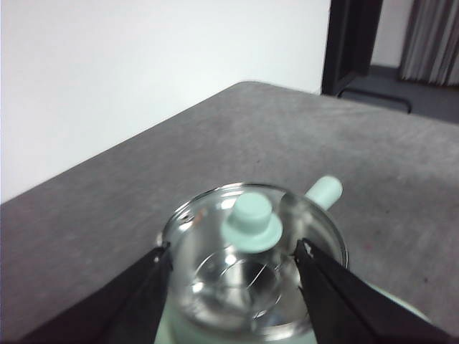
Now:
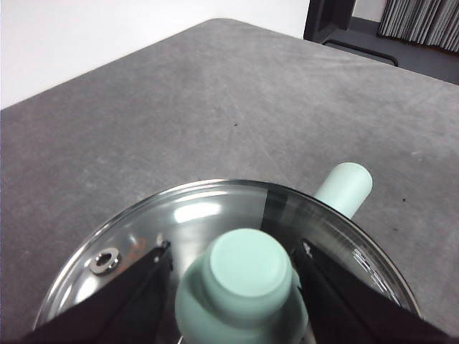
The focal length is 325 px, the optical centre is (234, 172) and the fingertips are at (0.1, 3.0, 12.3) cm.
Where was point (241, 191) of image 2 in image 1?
[255, 191]
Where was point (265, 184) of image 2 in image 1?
[270, 186]
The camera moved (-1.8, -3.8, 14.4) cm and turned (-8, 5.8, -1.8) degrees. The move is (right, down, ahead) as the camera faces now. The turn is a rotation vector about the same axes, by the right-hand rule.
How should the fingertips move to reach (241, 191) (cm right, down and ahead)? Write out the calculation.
Match in image 1: (255, 191)
Lens distortion: small
Corrected for the turn = (255, 191) rotated by (8, -5.8, 1.8) degrees = (222, 146)
Disparity in y = 146 - 191 = -45 px
Pixels from centre = 146 - 172 = -26 px
Depth = (focal length × move down - pixels from centre × move ahead) / disparity = (325 × (-3.8) - (-26) × 14.4) / (-45) = (-1235 - (-374.4)) / (-45) = -860.6 / (-45) = 19.1 cm
Right of the camera = (x - centre x) × depth / focal length = (241 - 234) × 19.1 / 325 = 0.4 cm
Down from the camera = (y - centre y) × depth / focal length = (191 - 172) × 19.1 / 325 = 1.1 cm
Offset = (right, down, depth) - fingertips = (0.4, 1.1, 19.1) - (0.1, 3.0, 12.3) = (0.3, -1.9, 6.8) cm
Between the fingers? no
